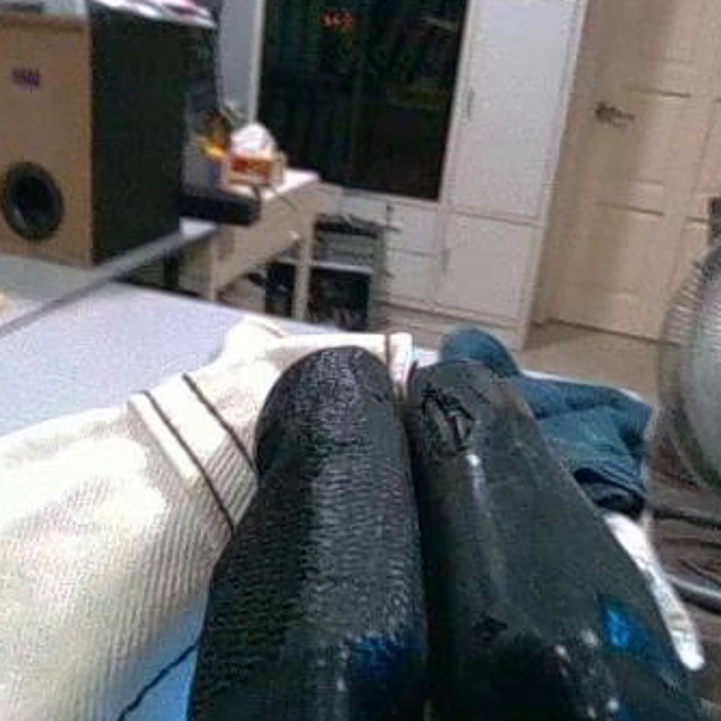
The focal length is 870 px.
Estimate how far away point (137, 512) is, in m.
0.11
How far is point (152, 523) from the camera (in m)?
0.10
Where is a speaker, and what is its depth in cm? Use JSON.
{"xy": [74, 186], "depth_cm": 117.8}
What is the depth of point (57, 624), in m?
0.10
